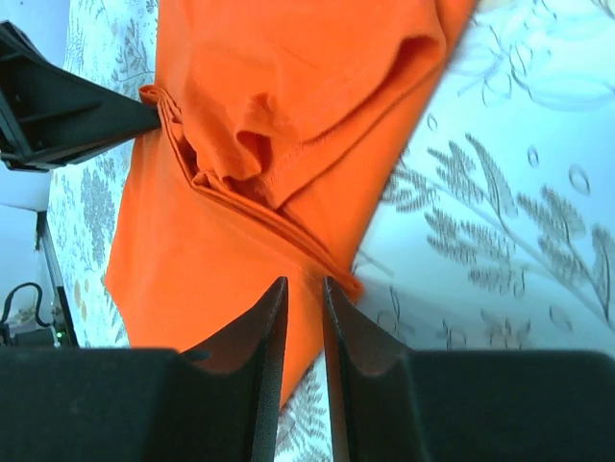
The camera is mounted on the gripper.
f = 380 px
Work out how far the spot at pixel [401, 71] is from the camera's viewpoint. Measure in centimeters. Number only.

12.7

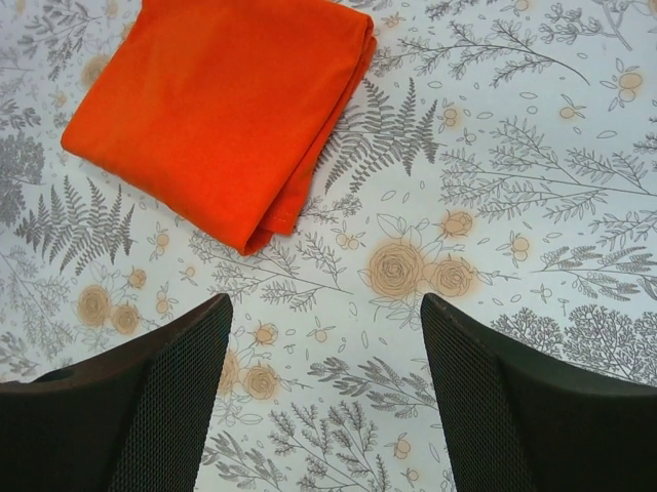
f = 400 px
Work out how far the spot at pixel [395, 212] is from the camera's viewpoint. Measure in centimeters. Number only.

30.6

